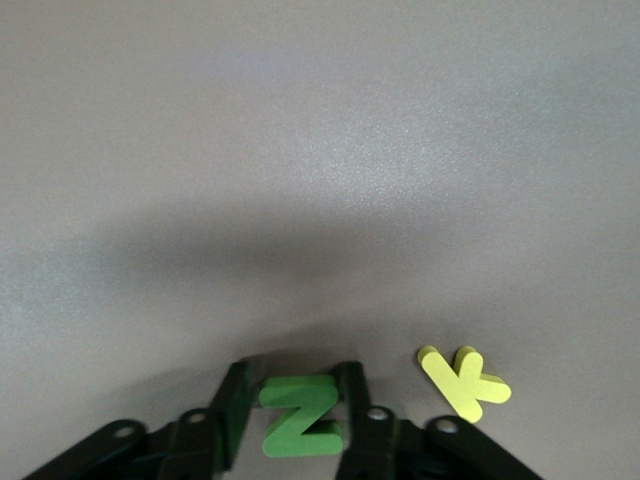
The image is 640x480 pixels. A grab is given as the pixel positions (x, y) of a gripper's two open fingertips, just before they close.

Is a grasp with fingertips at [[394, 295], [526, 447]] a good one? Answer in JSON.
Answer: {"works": true}

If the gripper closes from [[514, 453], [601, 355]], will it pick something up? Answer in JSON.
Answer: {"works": false, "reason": "misses"}

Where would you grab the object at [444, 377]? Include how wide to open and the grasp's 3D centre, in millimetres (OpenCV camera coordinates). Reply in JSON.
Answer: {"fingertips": [[417, 407], [503, 339]], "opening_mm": 44, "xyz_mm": [55, 53, 153]}

